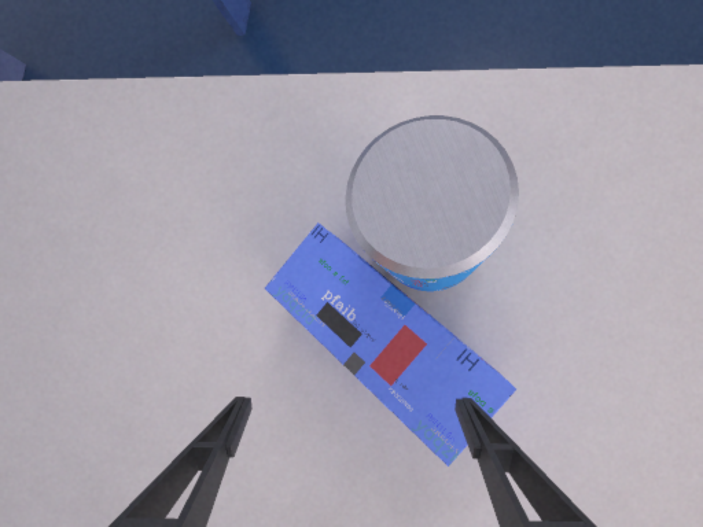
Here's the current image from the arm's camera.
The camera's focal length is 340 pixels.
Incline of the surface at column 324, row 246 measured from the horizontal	0 degrees
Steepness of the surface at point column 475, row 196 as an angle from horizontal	0 degrees
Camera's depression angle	74 degrees
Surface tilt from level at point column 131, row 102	0 degrees
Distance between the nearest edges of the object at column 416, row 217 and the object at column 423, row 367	0.004m
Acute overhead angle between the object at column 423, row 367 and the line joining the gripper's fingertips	41 degrees
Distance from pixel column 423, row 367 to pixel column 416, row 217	0.093m
